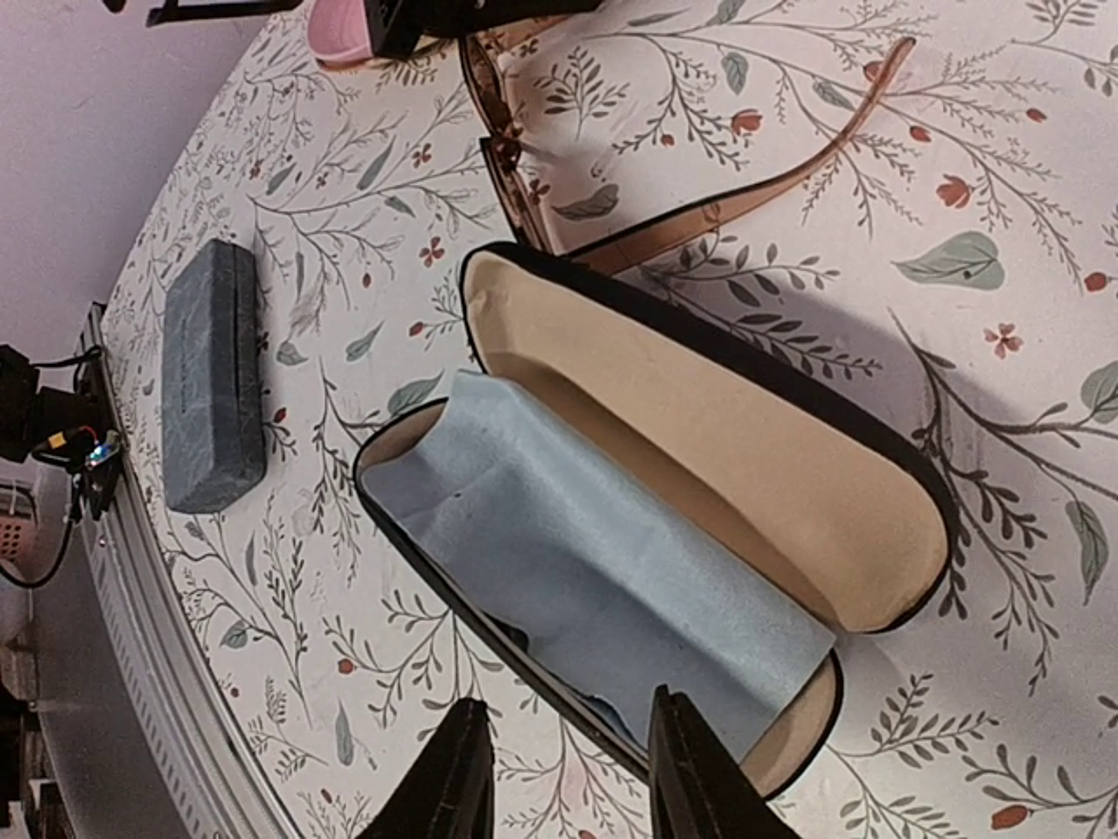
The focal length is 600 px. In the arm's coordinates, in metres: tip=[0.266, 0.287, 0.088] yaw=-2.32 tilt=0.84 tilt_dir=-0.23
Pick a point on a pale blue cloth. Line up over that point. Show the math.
Pale blue cloth: pixel (626, 598)
Spot straight below the gripper: (681, 668)
Gap right in the picture: about -0.016 m
Gap up in the picture: about 0.019 m
Picture right, in the arm's axes = (cos(yaw), sin(yaw)) = (cos(-2.32), sin(-2.32)) = (-0.681, -0.732)
Picture up, in the arm's axes = (-sin(yaw), cos(yaw)) = (0.732, -0.681)
Move = gap right * picture right + gap up * picture up = -0.016 * (-0.681, -0.732) + 0.019 * (0.732, -0.681) = (0.025, -0.001) m
Target = tip + move = (0.266, 0.287) + (0.025, -0.001) = (0.291, 0.286) m
Distance to move = sqrt(0.025^2 + (-0.001)^2) = 0.025 m
Lined up before the move (within 0.02 m)? 0.025 >= 0.02, so no
